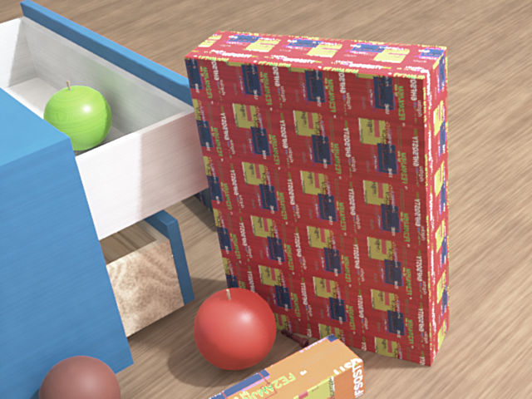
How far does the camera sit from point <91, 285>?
70 cm
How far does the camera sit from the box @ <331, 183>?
66 cm
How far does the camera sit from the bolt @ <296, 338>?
76 cm
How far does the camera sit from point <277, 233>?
71 cm
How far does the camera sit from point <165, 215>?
77 cm
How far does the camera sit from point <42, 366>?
70 cm
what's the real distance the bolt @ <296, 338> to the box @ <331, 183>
17 cm
